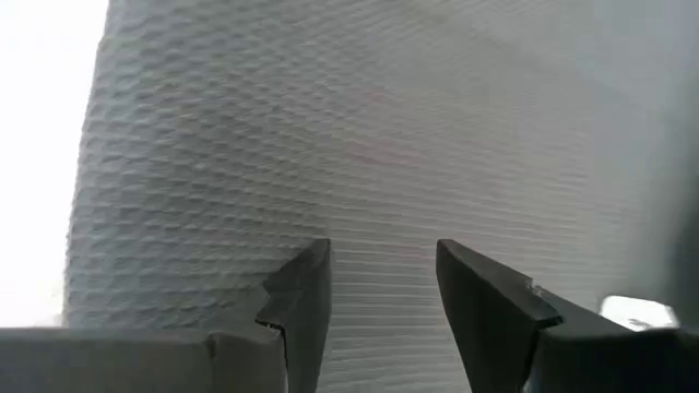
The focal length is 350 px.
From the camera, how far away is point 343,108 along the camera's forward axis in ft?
0.385

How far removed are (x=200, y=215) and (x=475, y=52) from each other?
0.119 m

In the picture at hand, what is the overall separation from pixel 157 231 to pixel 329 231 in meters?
0.049

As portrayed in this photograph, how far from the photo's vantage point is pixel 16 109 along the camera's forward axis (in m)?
0.083

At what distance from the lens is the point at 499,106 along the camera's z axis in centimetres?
14.6

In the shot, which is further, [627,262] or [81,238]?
[627,262]

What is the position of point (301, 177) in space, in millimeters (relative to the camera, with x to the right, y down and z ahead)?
(-16, -7, 111)

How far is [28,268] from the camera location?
8.4cm

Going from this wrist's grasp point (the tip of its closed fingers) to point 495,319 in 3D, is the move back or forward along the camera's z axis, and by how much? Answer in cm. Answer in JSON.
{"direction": "back", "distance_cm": 3.8}

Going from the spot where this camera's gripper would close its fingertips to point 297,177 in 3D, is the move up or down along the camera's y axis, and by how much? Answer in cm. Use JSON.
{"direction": "up", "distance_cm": 2.6}

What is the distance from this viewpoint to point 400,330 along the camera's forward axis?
0.414ft

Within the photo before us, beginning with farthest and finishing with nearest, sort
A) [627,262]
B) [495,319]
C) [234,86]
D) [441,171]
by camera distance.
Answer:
1. [627,262]
2. [441,171]
3. [234,86]
4. [495,319]

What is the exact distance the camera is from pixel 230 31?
0.103m

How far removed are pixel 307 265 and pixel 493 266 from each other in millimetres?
44

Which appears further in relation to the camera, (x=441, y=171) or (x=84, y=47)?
(x=441, y=171)

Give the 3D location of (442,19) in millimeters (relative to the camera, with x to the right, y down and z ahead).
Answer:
(35, -69, 134)

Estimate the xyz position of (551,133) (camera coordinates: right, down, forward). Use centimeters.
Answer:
(9.0, -3.0, 15.9)

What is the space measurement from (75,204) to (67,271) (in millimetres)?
17

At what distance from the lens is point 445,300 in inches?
3.86

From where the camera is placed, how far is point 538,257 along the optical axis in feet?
0.511

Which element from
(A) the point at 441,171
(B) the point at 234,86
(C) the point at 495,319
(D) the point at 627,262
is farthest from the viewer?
(D) the point at 627,262

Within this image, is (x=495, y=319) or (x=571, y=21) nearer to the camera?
(x=495, y=319)

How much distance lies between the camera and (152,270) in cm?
9.4

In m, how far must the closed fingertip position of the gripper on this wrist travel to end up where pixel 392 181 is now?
0.030

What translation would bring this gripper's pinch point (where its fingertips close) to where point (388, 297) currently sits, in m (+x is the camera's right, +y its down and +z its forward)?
(0.002, 0.015, 0.014)

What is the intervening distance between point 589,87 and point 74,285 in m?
0.216

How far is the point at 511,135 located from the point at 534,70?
3.3 cm
